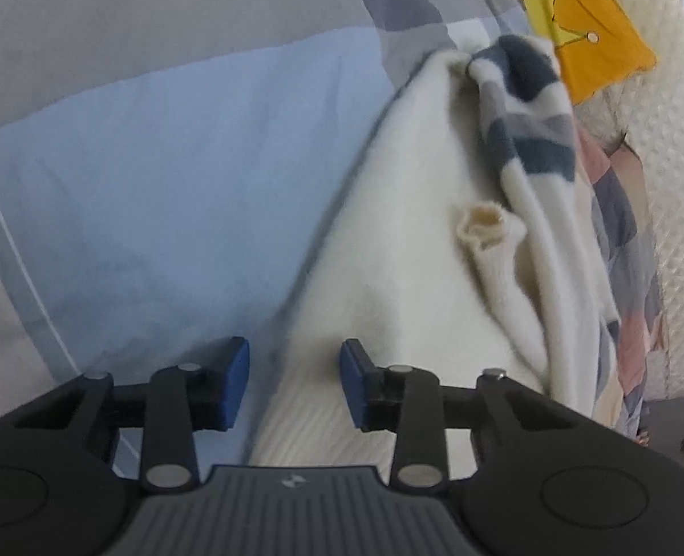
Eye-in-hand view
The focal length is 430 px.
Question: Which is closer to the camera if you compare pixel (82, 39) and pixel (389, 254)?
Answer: pixel (82, 39)

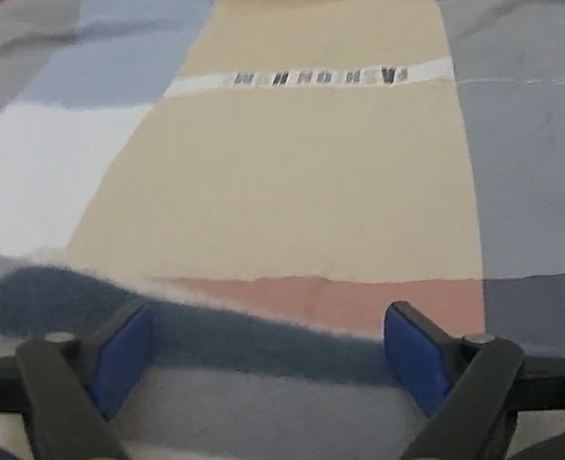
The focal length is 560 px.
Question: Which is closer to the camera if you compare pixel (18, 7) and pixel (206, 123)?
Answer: pixel (206, 123)

